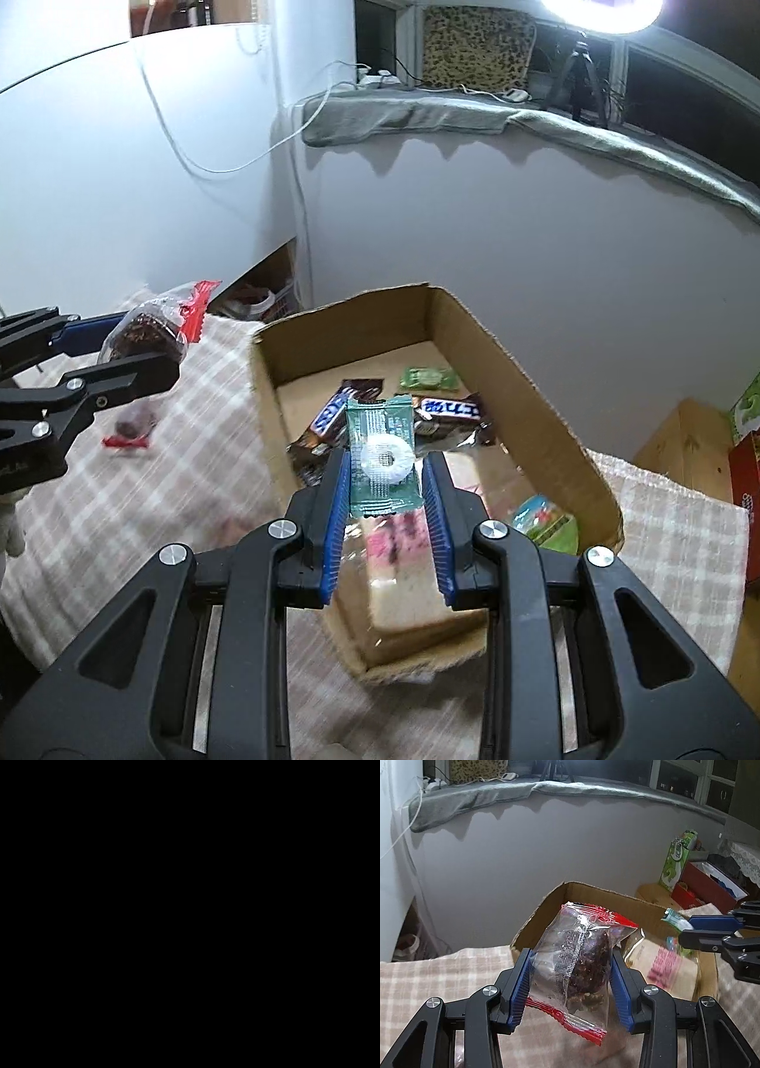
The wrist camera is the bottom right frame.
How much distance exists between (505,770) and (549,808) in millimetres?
683

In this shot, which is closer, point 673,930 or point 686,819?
point 673,930

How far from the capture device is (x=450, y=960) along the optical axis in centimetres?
25.2

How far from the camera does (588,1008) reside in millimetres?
104

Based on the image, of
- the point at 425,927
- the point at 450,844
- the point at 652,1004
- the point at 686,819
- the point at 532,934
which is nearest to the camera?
the point at 652,1004

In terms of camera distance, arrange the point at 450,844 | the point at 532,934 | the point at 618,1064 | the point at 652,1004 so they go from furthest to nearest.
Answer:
the point at 450,844 → the point at 532,934 → the point at 618,1064 → the point at 652,1004

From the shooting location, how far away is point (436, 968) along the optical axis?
0.784ft

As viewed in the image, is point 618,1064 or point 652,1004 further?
point 618,1064

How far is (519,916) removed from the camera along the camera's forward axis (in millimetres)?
788

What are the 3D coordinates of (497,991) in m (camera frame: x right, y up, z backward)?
(-0.031, -0.033, -0.076)

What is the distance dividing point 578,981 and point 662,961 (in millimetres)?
184

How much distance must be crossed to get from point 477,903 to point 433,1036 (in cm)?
70.5

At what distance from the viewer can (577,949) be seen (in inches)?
4.03

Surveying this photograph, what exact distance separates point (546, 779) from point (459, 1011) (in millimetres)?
809

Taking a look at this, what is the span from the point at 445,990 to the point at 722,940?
320 millimetres

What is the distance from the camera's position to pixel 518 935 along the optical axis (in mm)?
230

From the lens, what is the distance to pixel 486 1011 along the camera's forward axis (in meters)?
0.065

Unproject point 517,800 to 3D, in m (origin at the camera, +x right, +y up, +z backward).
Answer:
(-0.156, 0.337, -0.505)

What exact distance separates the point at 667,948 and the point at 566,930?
200mm

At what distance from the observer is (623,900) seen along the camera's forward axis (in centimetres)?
31.2

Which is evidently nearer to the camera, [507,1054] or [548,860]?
[507,1054]

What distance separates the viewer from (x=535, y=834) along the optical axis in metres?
0.597

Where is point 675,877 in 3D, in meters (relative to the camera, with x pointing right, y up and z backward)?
(0.507, 0.173, -0.850)
